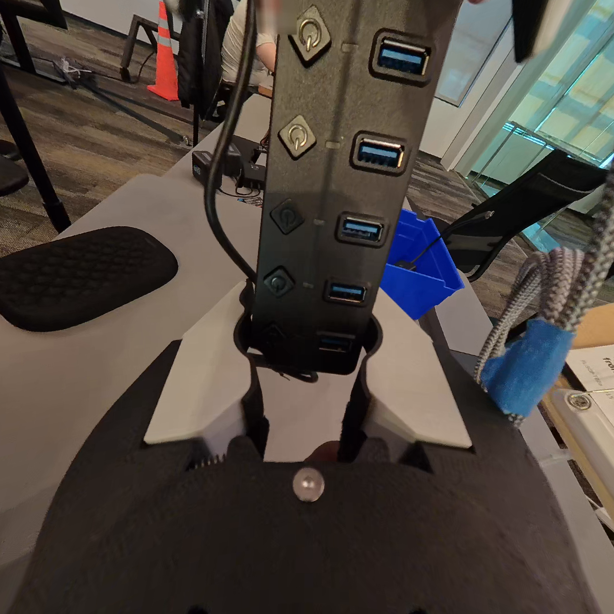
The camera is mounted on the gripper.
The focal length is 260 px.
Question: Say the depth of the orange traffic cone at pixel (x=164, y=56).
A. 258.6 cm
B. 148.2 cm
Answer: A.

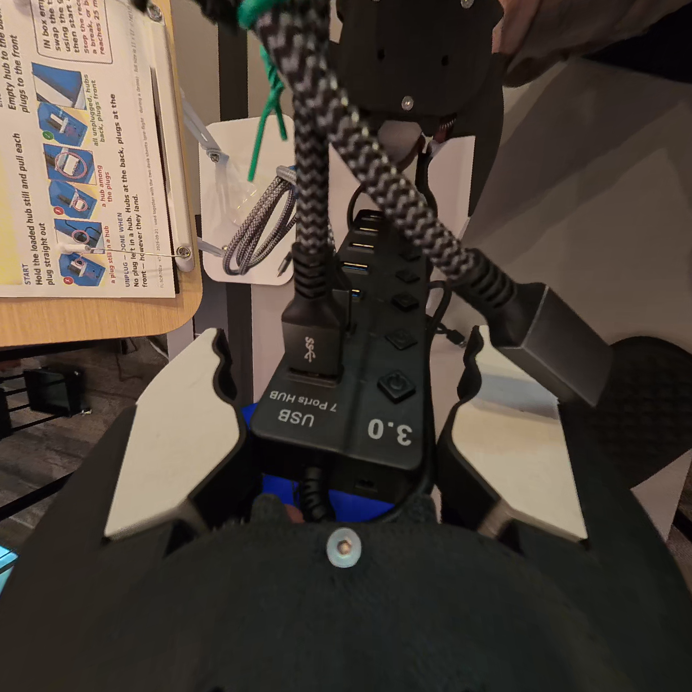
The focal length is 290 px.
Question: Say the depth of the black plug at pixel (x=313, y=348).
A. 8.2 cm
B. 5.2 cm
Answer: A.

